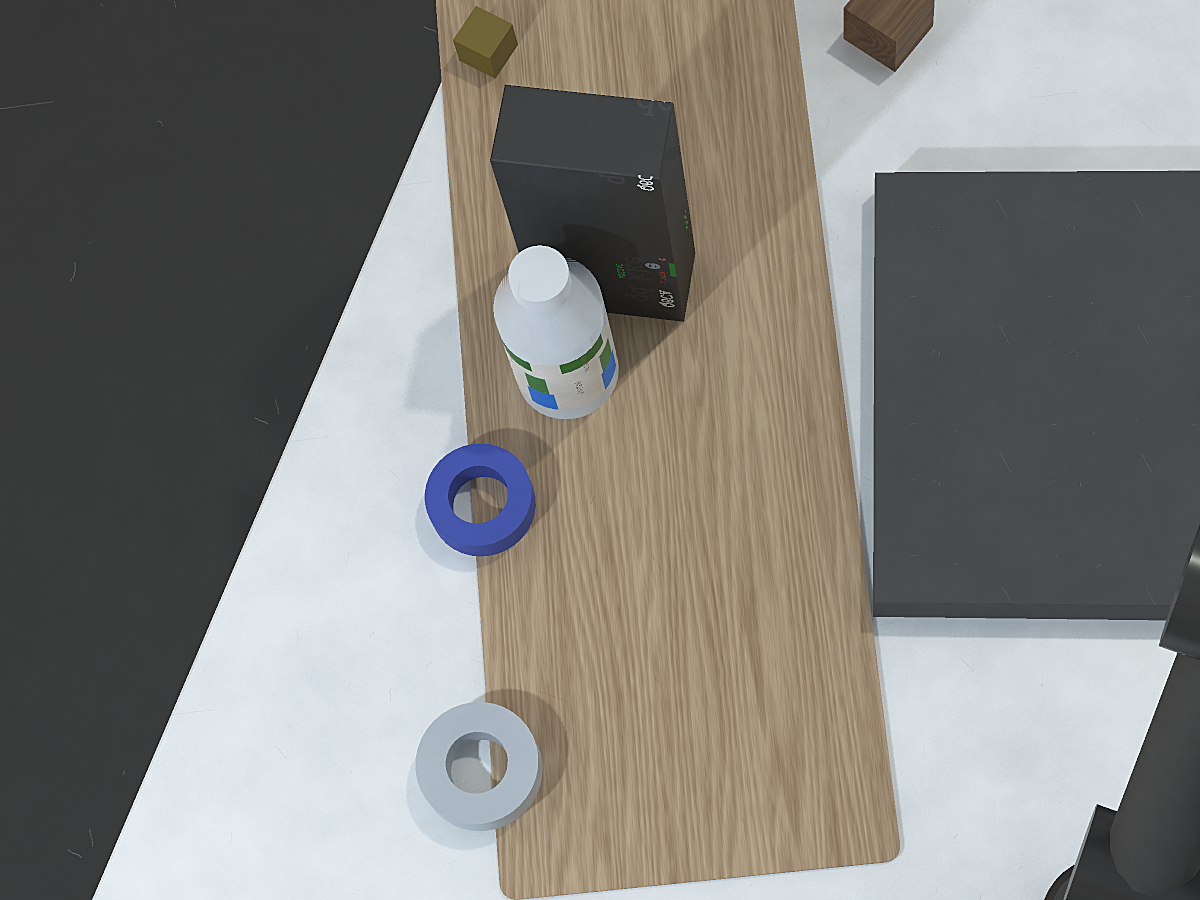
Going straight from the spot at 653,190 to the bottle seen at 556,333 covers 0.1 m.
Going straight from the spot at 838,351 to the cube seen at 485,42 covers 0.3 m.
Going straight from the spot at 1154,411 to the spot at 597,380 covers 0.3 m.
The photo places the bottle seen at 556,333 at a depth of 1.3 m.
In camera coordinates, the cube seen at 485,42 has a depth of 1.4 m.
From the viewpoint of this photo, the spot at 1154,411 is 1.3 m away.
